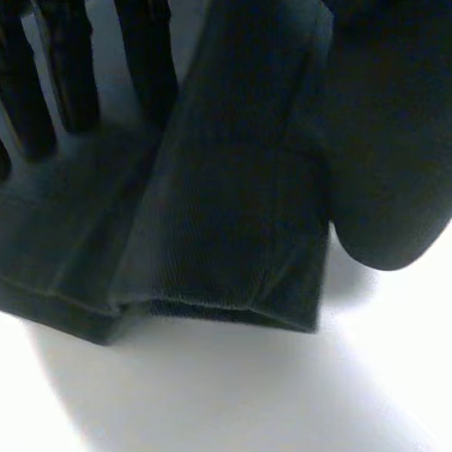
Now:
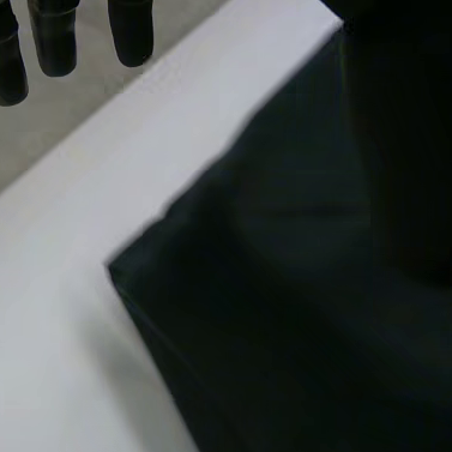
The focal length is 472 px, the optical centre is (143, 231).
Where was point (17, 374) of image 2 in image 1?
out of view
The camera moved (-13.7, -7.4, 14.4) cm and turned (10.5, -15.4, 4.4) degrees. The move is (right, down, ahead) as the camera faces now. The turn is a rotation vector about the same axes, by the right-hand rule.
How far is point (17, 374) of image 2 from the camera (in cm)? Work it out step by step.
Same point in image 1: out of view, so can't triangulate
Depth ≈ 29.8 cm
